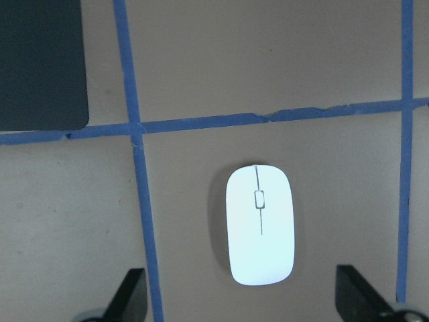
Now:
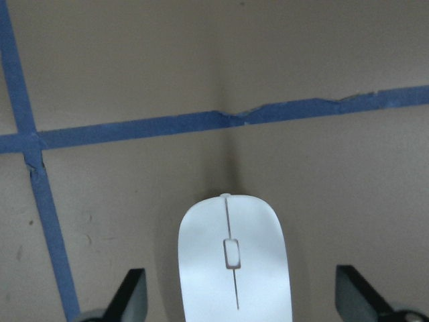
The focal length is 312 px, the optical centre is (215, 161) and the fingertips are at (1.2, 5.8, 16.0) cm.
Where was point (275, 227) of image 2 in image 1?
[286, 184]
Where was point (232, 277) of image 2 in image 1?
[259, 213]
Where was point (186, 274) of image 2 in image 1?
[230, 211]
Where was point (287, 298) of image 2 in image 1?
[291, 228]
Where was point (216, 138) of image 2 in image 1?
[250, 130]
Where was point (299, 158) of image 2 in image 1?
[301, 144]
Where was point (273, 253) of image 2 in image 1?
[284, 200]
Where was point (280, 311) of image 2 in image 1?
[287, 235]
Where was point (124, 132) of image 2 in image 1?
[194, 124]
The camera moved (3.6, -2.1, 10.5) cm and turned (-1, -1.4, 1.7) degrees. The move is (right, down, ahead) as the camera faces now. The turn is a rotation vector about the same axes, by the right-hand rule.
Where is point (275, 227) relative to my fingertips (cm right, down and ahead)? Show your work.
Same point in image 1: (286, 184)
Lens distortion: small
Without the rotation = (286, 184) rotated by (1, 1.4, -1.7) degrees = (295, 176)
Disparity in y = 176 - 227 = -51 px
Pixels from centre = 176 - 161 = 15 px
Depth = (focal length * move down - pixels from centre * move ahead) / disparity = (312 * (-2.1) - 15 * 10.5) / (-51) = (-655.2 - 157.5) / (-51) = -812.7 / (-51) = 15.9 cm
Right of the camera = (x - centre x) * depth / focal length = (275 - 215) * 15.9 / 312 = 3.1 cm
Down from the camera = (y - centre y) * depth / focal length = (227 - 161) * 15.9 / 312 = 3.4 cm
Offset = (right, down, depth) - fingertips = (3.1, 3.4, 15.9) - (1.2, 5.8, 16.0) = (1.9, -2.4, -0.1) cm
If I closed now, would that point be between the fingertips? no
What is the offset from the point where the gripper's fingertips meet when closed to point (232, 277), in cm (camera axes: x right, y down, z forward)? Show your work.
Same point in image 1: (259, 213)
Lens distortion: small
Without the rotation = (259, 213) rotated by (1, 1.4, -1.7) degrees = (268, 206)
Disparity in y = 206 - 277 = -71 px
Pixels from centre = 206 - 161 = 45 px
Depth = (focal length * move down - pixels from centre * move ahead) / disparity = (312 * (-2.1) - 45 * 10.5) / (-71) = (-655.2 - 472.5) / (-71) = -1127.7 / (-71) = 15.9 cm
Right of the camera = (x - centre x) * depth / focal length = (232 - 215) * 15.9 / 312 = 0.9 cm
Down from the camera = (y - centre y) * depth / focal length = (277 - 161) * 15.9 / 312 = 5.9 cm
Offset = (right, down, depth) - fingertips = (0.9, 5.9, 15.9) - (1.2, 5.8, 16.0) = (-0.3, 0.1, -0.1) cm
If I closed now, would that point be between the fingertips? yes
